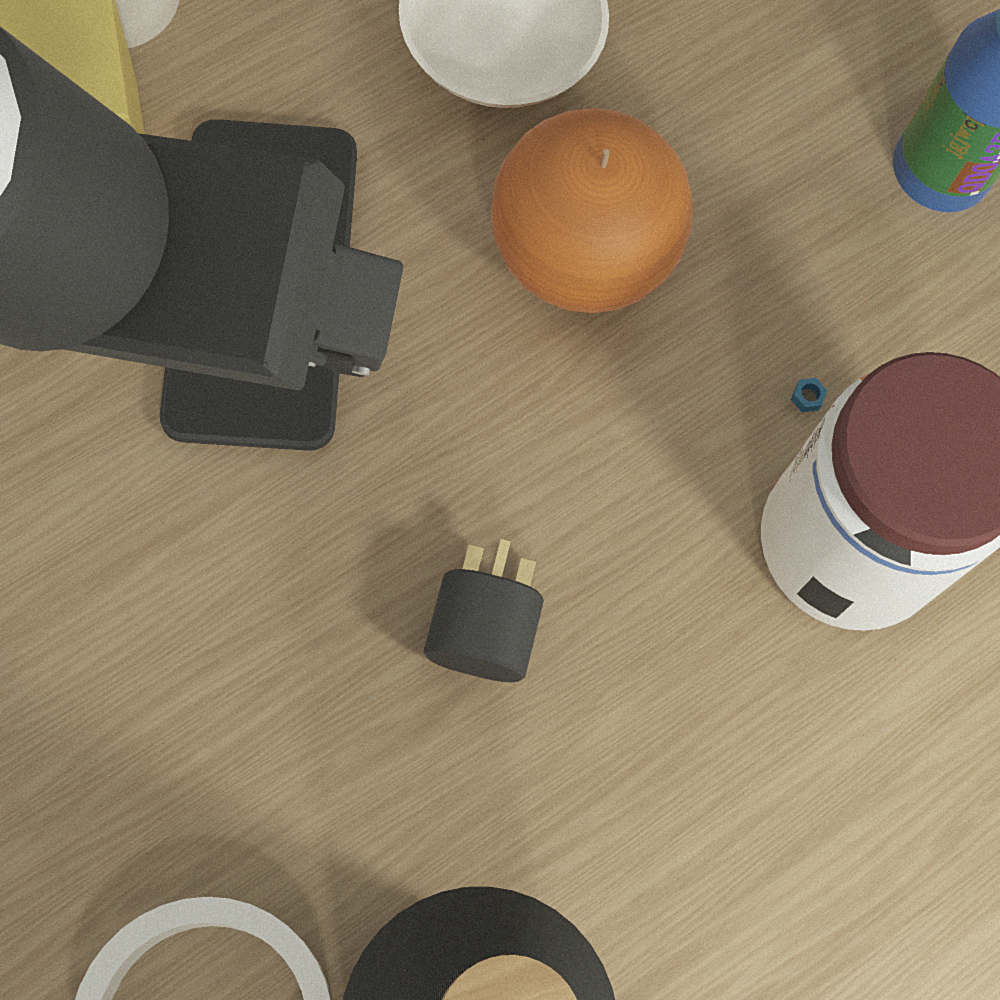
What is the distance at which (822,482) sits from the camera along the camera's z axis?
590 mm

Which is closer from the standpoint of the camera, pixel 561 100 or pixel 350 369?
pixel 350 369

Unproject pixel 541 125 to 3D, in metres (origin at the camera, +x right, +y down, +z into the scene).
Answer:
(0.017, -0.153, 0.671)

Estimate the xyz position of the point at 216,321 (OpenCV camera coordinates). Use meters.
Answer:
(-0.064, -0.040, 0.373)

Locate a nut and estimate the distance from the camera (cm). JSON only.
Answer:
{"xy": [813, 387], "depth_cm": 70.7}

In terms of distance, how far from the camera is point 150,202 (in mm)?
364

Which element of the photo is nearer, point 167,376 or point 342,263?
point 342,263

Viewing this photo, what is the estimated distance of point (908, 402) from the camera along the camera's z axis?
58.0 centimetres

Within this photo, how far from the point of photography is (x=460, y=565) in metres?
0.68

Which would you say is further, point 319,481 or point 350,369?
point 319,481

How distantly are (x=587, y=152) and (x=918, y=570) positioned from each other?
0.21 metres

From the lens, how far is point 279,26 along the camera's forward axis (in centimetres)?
74.8

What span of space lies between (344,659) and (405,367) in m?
0.13

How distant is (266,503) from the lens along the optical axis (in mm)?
679

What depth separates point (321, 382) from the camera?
68.8 centimetres

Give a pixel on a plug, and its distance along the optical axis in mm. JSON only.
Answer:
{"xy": [485, 619], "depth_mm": 634}

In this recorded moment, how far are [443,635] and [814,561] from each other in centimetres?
14.5

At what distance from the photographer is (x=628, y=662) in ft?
2.19

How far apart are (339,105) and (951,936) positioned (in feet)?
1.44
